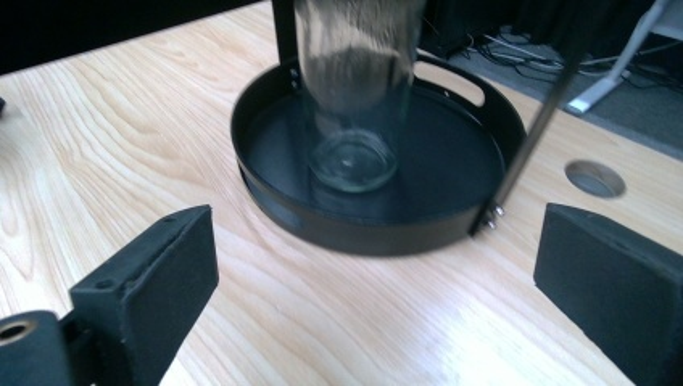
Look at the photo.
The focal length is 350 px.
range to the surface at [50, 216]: 27.5 centimeters
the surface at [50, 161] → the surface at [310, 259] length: 26.2 centimeters
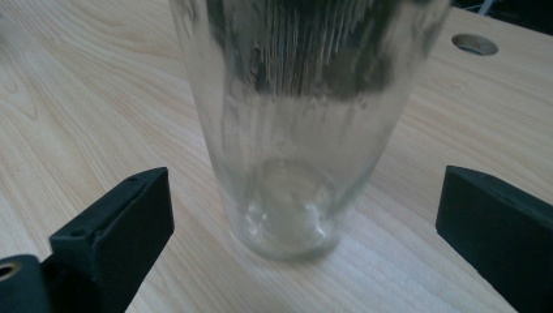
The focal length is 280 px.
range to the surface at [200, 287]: 15.6 centimeters
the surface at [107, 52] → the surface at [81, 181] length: 17.2 centimeters
